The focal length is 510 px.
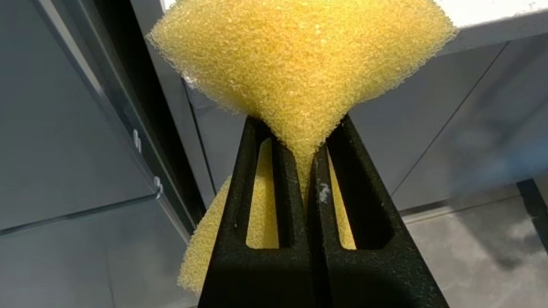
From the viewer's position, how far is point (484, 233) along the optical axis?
120.4cm

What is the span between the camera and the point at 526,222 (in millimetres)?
1213

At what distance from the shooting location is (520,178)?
1.106 m

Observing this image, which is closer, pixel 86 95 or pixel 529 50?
pixel 86 95

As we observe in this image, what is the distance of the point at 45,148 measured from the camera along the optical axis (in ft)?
0.912

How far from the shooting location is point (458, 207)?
4.007 feet

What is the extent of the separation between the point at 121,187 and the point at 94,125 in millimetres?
104

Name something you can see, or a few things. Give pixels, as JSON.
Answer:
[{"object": "yellow sponge", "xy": [300, 38]}]

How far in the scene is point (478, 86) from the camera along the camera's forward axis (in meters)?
0.554

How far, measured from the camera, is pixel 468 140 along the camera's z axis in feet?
2.437

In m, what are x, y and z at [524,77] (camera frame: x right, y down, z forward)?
(0.277, -0.086, 0.562)

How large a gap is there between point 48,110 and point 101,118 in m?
0.028

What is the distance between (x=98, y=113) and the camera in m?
0.258

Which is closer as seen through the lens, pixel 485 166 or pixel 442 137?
pixel 442 137

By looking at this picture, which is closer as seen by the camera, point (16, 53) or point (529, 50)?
point (16, 53)

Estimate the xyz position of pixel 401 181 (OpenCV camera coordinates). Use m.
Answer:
(0.213, 0.044, 0.859)

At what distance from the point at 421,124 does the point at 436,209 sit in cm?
64.6

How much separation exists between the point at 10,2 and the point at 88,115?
9.1 centimetres
